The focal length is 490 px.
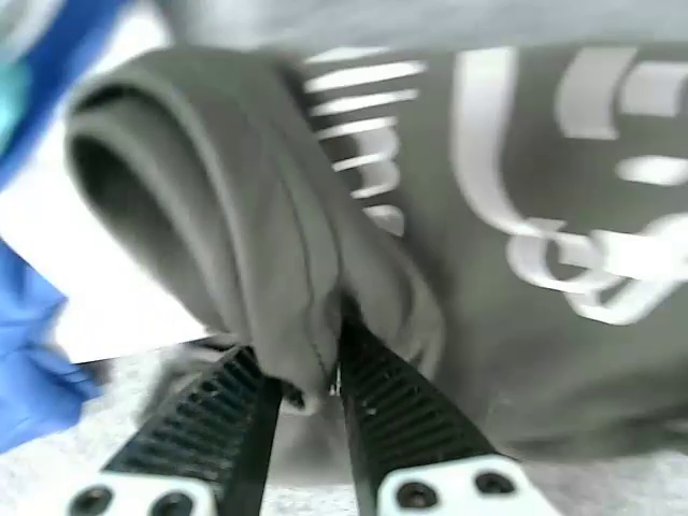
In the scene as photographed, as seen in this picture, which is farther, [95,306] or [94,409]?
[94,409]

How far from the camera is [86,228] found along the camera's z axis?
13.7cm

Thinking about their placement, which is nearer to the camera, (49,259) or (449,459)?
(449,459)

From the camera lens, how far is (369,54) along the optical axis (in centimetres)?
11.4

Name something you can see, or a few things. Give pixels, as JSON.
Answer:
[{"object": "blue cloth", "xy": [32, 376]}]

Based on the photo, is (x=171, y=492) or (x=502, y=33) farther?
(x=502, y=33)

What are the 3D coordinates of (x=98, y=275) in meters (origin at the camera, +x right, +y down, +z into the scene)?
(-0.068, 0.007, 0.144)

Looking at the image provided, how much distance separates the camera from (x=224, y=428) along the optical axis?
0.09 meters

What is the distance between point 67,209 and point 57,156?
15mm

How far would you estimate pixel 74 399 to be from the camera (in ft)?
0.52

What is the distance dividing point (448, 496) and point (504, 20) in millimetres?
100

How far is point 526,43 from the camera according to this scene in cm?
11.3

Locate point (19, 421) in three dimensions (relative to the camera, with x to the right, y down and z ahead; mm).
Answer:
(-97, 53, 153)

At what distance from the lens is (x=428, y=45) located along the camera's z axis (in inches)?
4.50

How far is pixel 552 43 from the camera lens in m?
0.11

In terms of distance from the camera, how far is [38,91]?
0.12 metres

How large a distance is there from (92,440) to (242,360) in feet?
0.40
